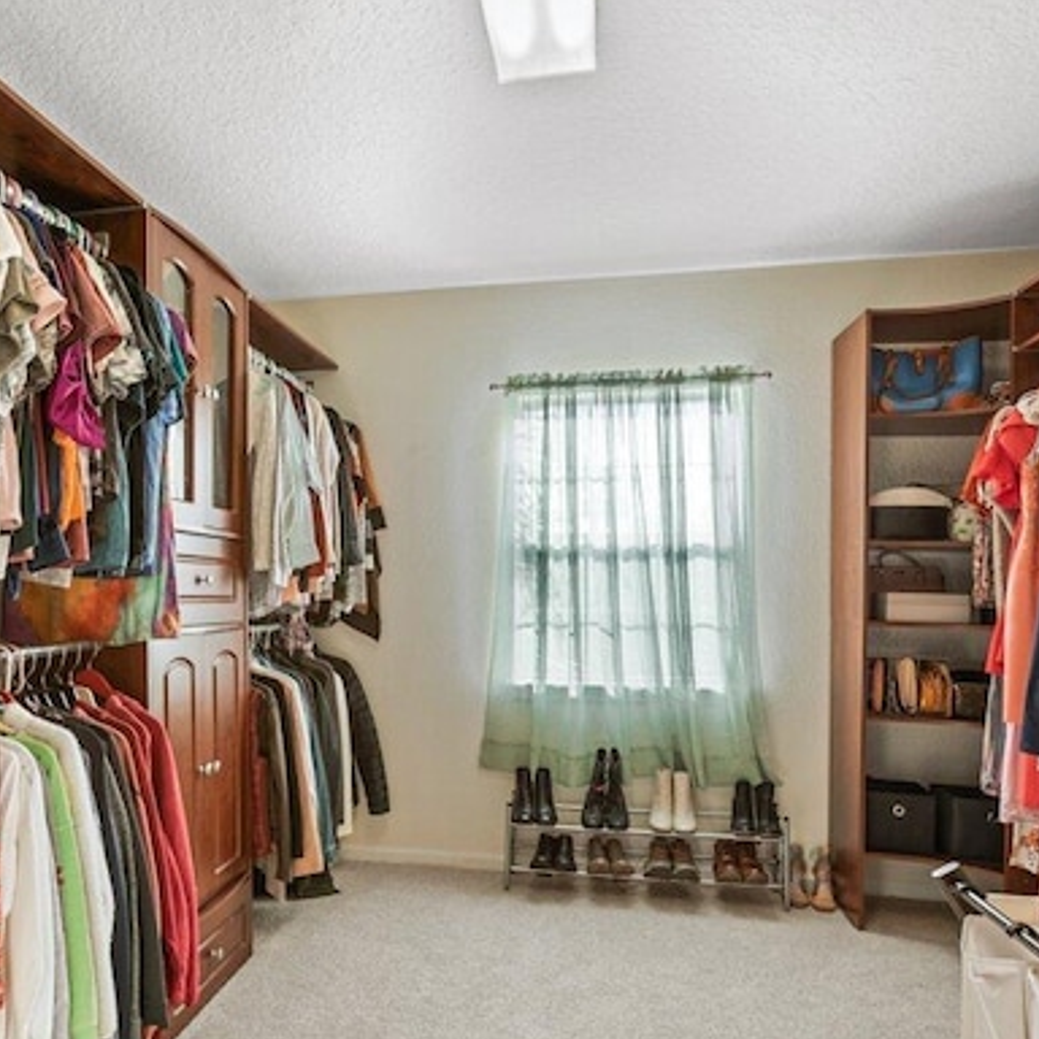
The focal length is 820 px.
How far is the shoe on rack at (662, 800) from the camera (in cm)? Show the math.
Edge pixels: (660, 769), (660, 832)
Real size parallel to the image plane ≈ 25.0 cm
Size in pixels = 832 - 769 = 63 px
Depth = focal length · real size / size in pixels = 820 · 25.0 / 63 = 325.4 cm
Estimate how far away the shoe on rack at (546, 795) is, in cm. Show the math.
Edge pixels: (542, 766), (548, 825)
Real size parallel to the image plane ≈ 24.1 cm
Size in pixels = √((548 - 542)² + (825 - 766)²) = 59 px
Depth = focal length · real size / size in pixels = 820 · 24.1 / 59 = 334.9 cm
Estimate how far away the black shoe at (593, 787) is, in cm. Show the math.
Edge pixels: (600, 747), (592, 828)
Real size parallel to the image plane ≈ 32.5 cm
Size in pixels = √((600 - 592)² + (828 - 747)²) = 81 px
Depth = focal length · real size / size in pixels = 820 · 32.5 / 81 = 329.0 cm
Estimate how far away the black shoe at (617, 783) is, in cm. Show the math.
Edge pixels: (616, 747), (616, 830)
Real size parallel to the image plane ≈ 33.1 cm
Size in pixels = 830 - 747 = 83 px
Depth = focal length · real size / size in pixels = 820 · 33.1 / 83 = 327.0 cm
